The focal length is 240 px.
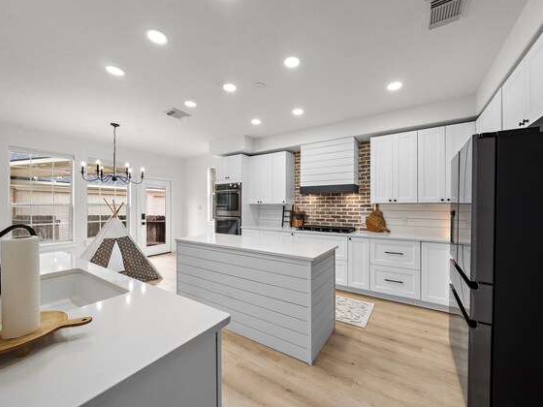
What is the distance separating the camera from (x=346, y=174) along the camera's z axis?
388 cm

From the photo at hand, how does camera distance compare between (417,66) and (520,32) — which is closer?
(520,32)

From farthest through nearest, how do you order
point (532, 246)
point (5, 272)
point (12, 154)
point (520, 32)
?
point (12, 154) > point (520, 32) > point (532, 246) > point (5, 272)

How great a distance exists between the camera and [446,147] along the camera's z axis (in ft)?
10.2

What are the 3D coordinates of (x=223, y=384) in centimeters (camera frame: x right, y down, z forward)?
(-36, 135, 183)

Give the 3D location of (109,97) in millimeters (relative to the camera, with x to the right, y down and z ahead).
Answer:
(-1980, -1298, 2999)

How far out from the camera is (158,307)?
1020 mm

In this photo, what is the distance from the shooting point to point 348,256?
11.8 ft

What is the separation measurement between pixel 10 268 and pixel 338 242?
11.4ft

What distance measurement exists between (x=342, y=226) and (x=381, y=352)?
2.25 metres

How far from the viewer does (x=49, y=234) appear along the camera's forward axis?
4541 millimetres

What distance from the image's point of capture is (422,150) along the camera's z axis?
3.27 meters

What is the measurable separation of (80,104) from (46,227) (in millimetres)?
2711

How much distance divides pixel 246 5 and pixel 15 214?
5.05m

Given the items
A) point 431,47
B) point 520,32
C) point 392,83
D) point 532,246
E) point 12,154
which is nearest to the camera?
point 532,246

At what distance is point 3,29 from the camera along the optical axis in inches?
73.1

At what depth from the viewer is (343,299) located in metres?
3.36

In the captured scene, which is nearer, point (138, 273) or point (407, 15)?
point (407, 15)

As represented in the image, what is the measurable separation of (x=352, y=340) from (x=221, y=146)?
400 centimetres

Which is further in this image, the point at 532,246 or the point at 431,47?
the point at 431,47

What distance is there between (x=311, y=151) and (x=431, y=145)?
1.75m

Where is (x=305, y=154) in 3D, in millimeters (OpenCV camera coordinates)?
(607, -861, 4268)

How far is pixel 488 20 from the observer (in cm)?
177
